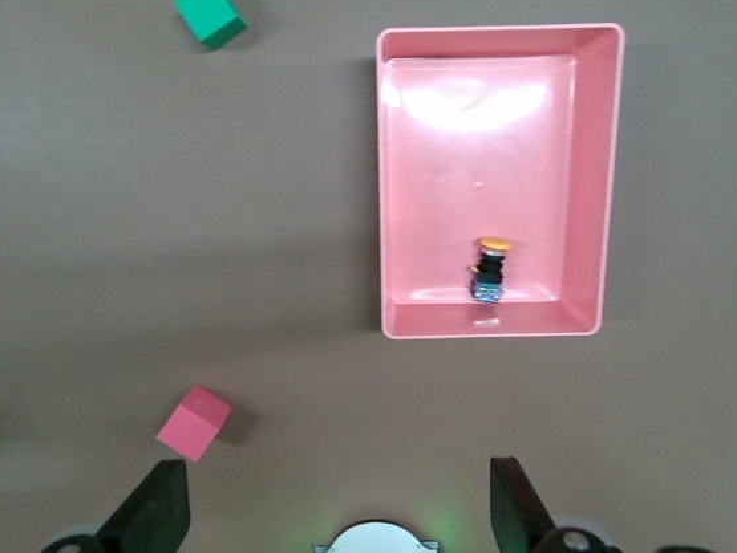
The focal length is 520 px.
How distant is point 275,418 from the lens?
0.709 metres

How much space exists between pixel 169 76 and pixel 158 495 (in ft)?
1.925

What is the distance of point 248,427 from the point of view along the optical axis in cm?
71.3

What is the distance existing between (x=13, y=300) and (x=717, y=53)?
92.1 cm

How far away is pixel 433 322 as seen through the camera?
0.603 m

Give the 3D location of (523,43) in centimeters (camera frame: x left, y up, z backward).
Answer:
(-16.5, 24.8, -54.2)

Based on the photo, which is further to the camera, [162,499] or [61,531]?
[61,531]

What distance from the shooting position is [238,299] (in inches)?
26.34

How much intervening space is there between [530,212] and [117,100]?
0.517 metres

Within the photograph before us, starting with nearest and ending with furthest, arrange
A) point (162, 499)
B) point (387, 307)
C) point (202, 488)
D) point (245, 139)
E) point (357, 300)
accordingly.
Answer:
point (162, 499)
point (387, 307)
point (245, 139)
point (357, 300)
point (202, 488)

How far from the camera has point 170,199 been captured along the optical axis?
25.20 inches

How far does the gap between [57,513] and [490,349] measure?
26.58 inches

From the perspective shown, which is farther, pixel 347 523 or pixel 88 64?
pixel 347 523

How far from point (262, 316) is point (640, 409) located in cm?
52.8

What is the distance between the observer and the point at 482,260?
634mm

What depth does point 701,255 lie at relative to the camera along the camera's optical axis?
2.104 feet

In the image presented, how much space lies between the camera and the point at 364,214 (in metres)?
0.639

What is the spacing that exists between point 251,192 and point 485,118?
296 millimetres

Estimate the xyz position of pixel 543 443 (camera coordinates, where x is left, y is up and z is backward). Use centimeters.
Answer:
(-24.4, -23.4, -71.0)

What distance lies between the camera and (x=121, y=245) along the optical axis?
655 mm

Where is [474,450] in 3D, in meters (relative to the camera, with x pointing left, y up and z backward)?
(-0.149, -0.244, -0.715)

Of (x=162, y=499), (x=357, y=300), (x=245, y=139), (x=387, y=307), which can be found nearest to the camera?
(x=162, y=499)

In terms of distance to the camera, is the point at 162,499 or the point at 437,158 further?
the point at 437,158
